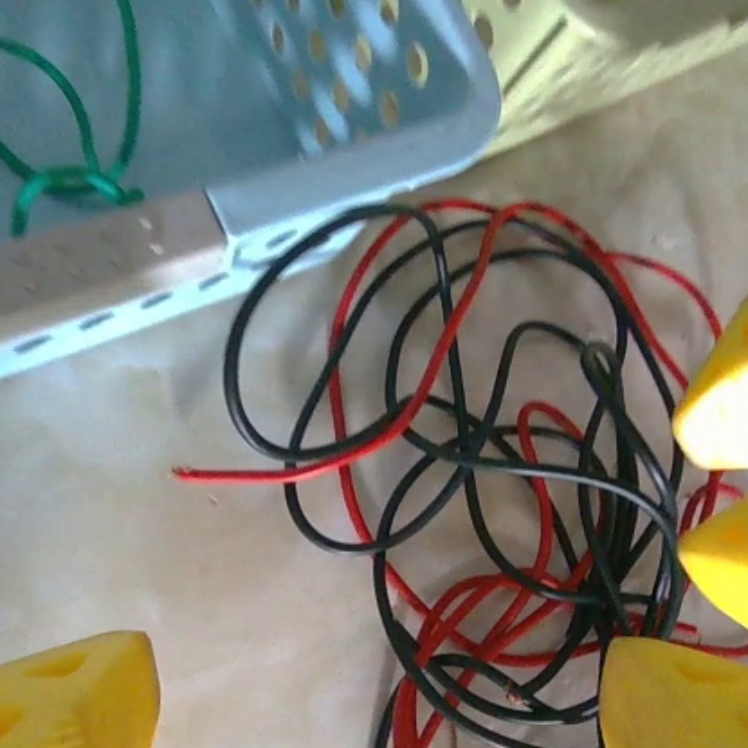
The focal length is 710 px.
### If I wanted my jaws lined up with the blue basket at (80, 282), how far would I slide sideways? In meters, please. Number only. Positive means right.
-0.044

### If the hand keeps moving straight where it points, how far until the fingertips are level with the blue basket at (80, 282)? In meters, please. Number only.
0.033

